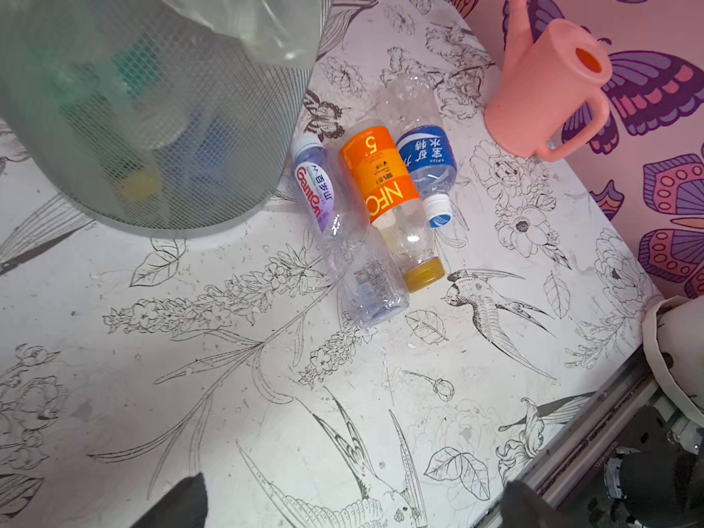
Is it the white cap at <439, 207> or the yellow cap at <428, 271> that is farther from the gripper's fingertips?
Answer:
The white cap
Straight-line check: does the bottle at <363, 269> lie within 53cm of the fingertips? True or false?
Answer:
True
